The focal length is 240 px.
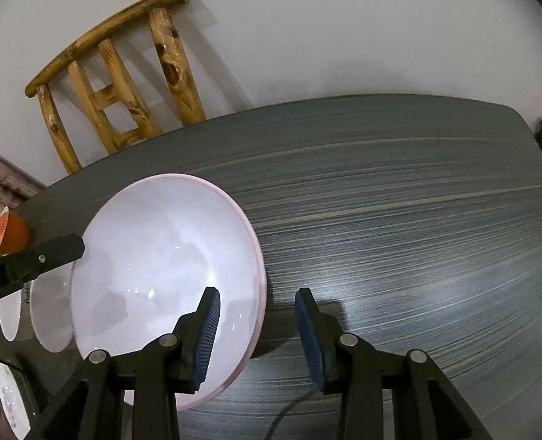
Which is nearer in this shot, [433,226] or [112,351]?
[112,351]

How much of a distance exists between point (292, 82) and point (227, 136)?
230 mm

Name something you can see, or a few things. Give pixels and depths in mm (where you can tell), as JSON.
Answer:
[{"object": "big pink-rimmed bowl", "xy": [162, 263], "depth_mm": 183}, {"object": "small bowl", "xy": [8, 314]}, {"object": "orange cup", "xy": [13, 233]}, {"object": "floral plate", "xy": [13, 405]}]

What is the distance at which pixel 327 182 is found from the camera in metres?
0.216

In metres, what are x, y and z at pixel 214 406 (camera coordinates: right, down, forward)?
(-0.045, 0.156, 0.154)

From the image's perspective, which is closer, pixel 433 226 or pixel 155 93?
pixel 433 226

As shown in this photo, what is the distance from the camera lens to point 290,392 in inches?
6.02

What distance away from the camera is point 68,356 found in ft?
0.603

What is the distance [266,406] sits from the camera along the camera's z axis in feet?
0.493

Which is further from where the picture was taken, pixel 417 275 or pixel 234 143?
pixel 234 143

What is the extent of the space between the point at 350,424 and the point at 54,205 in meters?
0.459

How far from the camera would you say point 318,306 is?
0.176 meters

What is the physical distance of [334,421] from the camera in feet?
0.447

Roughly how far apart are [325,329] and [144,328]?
0.152 metres

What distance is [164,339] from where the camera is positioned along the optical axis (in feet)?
0.234

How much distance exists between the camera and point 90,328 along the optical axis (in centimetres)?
12.5

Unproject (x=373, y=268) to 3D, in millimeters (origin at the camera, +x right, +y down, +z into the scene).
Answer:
(83, 39, 180)

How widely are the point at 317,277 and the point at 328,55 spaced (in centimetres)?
36.5
